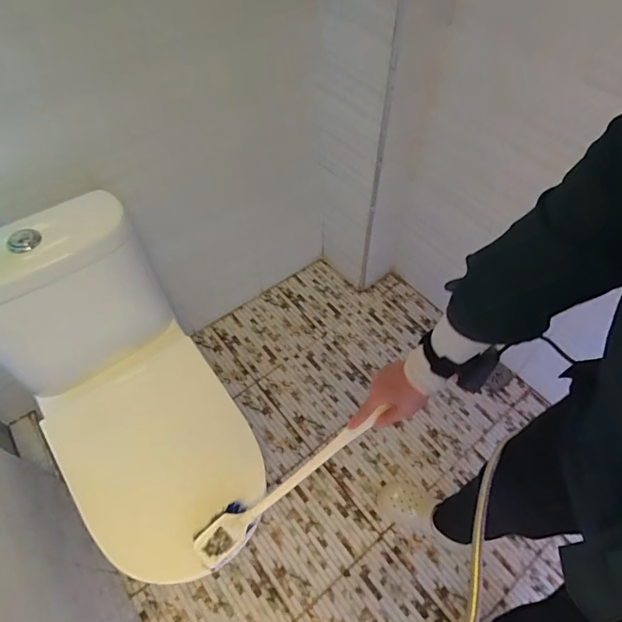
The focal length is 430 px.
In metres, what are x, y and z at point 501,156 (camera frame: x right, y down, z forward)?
(0.556, -0.450, 1.262)

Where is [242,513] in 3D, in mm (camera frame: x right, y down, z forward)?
(-118, 346, 741)

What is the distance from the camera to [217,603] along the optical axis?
3.498ft

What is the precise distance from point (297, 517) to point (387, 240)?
0.936m

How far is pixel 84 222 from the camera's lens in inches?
33.15

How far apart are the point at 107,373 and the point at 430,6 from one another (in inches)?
42.28

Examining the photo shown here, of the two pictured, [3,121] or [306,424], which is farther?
[306,424]

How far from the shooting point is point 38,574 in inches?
29.81

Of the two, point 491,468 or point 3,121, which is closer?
point 491,468

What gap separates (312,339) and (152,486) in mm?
752

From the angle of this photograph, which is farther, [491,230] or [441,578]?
[491,230]

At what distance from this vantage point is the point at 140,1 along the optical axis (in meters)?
0.640

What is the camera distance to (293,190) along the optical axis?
1.311 meters

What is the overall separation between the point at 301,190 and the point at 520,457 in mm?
941

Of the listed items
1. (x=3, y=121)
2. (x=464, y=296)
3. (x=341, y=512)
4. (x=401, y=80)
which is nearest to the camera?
(x=464, y=296)

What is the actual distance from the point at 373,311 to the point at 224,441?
781 millimetres

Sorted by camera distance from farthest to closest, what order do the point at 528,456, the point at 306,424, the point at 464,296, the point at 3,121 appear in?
the point at 306,424 → the point at 3,121 → the point at 528,456 → the point at 464,296

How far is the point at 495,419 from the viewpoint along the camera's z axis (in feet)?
4.405

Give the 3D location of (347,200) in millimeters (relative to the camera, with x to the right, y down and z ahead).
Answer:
(115, -348, 1369)

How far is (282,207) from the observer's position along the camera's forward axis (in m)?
1.379

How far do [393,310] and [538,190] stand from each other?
0.609 m

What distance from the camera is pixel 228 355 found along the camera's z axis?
4.809 ft

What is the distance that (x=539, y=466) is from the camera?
66.5 centimetres
